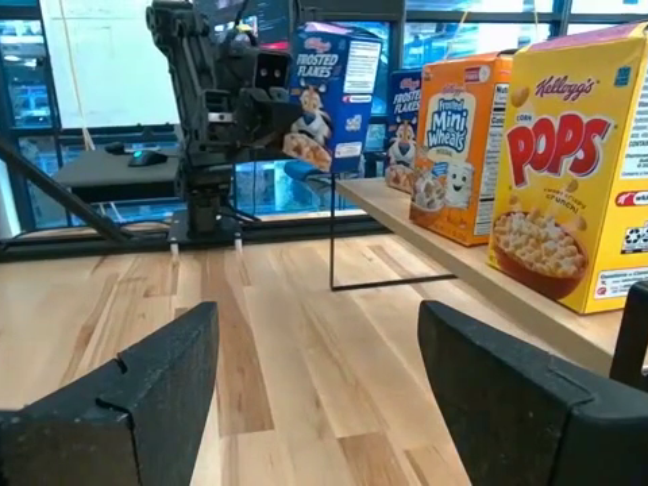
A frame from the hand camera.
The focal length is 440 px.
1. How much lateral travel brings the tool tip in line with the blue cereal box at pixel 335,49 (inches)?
1.4 inches to the right, approximately.
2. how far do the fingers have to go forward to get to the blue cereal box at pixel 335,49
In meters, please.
That'd be 0.325 meters.
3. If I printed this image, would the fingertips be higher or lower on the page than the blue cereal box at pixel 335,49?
In the image, the fingertips appear lower than the blue cereal box at pixel 335,49.
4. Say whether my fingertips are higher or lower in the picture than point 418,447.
The fingertips are higher in the picture.
